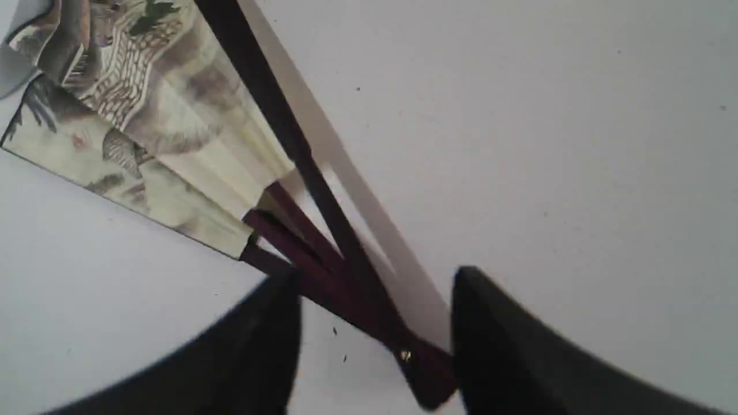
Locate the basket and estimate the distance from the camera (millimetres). This photo doesn't show any basket.
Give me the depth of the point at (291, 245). 297 mm
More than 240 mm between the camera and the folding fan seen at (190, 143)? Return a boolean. true
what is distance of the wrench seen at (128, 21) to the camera There isn't a wrench in this view.
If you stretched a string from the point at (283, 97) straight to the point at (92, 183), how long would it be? 163 mm
